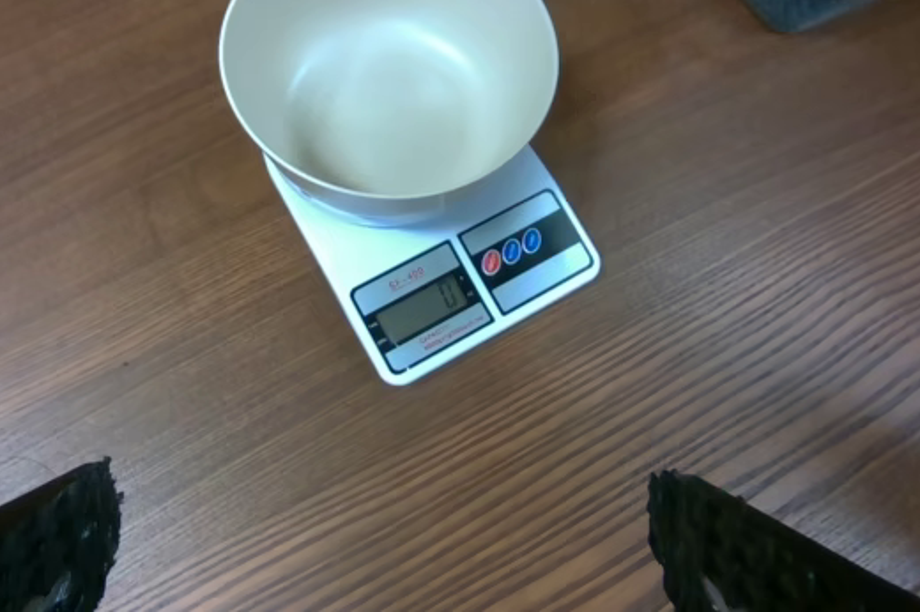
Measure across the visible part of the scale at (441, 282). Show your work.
Actual size ≈ 14.9 cm
Opposite edges: (328, 278), (541, 163)
Size in the image = √((541 - 328)² + (278 - 163)²) = 242 px
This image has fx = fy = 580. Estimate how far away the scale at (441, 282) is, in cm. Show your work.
Distance from the camera = focal length × actual size / size in the image = 580 × 14.9 / 242 = 35.7 cm
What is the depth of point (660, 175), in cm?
38.3
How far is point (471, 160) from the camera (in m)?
0.338
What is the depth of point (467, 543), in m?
0.317
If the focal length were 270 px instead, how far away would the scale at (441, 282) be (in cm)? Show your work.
Distance from the camera = focal length × actual size / size in the image = 270 × 14.9 / 242 = 16.6 cm
